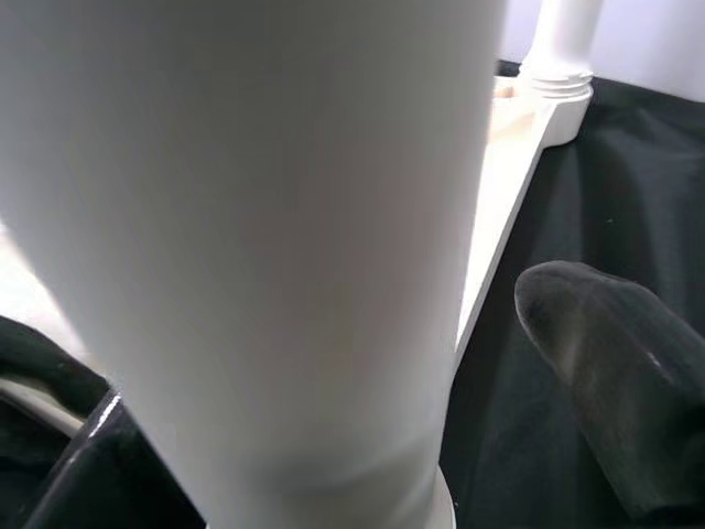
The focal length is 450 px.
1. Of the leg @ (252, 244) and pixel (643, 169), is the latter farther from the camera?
yep
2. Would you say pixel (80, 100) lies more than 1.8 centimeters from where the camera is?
yep
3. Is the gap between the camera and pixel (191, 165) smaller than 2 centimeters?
nope
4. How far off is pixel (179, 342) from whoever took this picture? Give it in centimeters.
Estimated at 5.2 centimeters.
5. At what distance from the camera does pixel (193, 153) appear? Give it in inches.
Roughly 1.7 inches from the viewpoint.
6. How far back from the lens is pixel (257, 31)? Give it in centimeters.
Maybe 3.9 centimeters.
